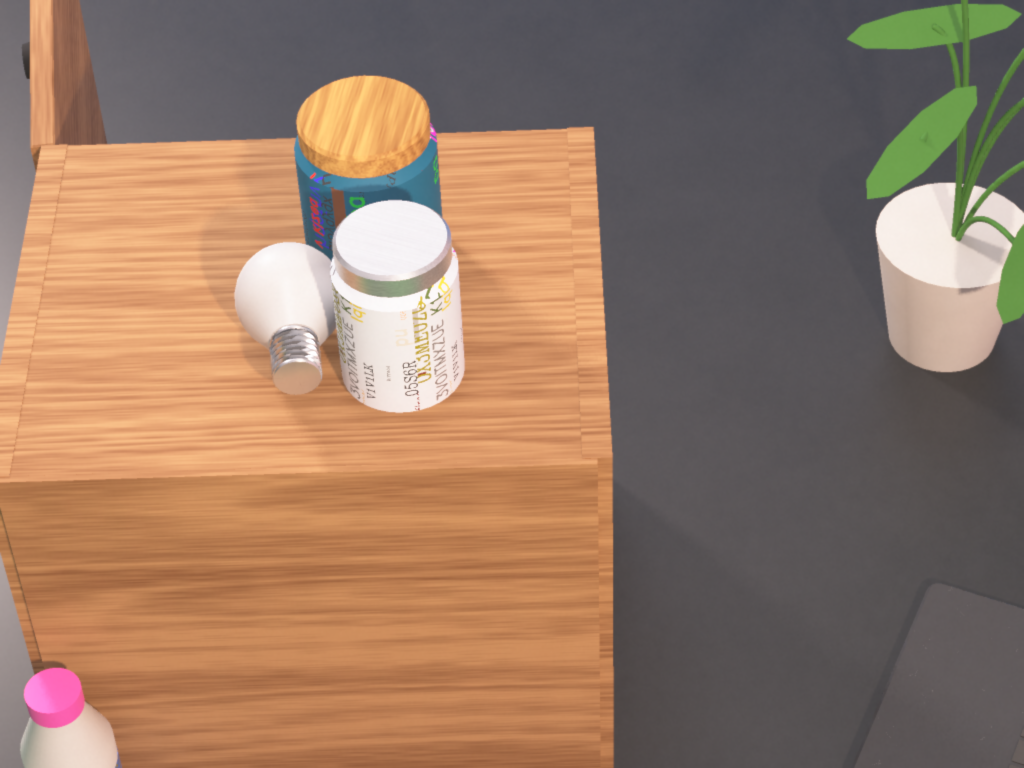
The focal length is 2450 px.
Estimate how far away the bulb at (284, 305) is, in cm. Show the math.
Real size ~ 8.0 cm
Endpoints: (280, 243), (291, 394)
Size in pixels = sqrt((291 - 280)**2 + (394 - 243)**2) = 151 px
Depth = focal length * real size / size in pixels = 2450 * 8.0 / 151 = 129.8 cm
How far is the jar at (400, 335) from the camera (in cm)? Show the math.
Real size ~ 10.8 cm
Endpoints: (387, 201), (408, 411)
Size in pixels = sqrt((408 - 387)**2 + (411 - 201)**2) = 211 px
Depth = focal length * real size / size in pixels = 2450 * 10.8 / 211 = 125.4 cm
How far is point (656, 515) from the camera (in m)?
1.57
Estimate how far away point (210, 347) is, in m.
1.28
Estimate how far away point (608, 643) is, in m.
1.32
